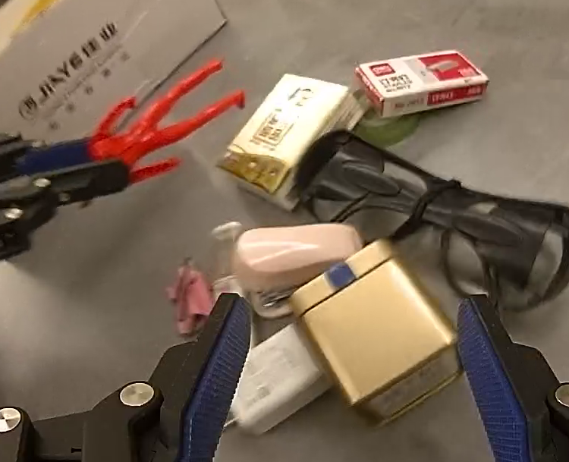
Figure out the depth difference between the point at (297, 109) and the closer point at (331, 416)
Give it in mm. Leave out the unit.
66
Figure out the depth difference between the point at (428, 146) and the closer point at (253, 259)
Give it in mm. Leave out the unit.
54
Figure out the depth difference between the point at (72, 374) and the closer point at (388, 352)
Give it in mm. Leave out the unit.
108
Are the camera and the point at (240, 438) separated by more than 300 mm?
No
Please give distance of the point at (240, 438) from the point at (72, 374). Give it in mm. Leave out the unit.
124
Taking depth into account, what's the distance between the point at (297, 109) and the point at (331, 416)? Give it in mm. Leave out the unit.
165
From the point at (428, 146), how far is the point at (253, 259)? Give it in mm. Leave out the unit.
123
